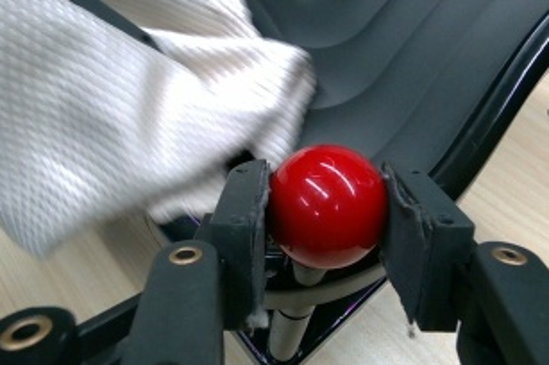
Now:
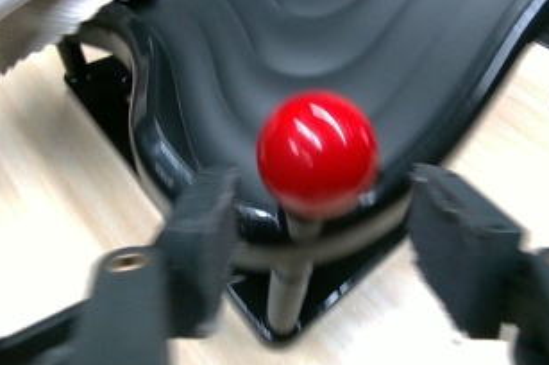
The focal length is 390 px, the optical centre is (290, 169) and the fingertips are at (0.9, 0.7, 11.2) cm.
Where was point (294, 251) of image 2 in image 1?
[298, 294]
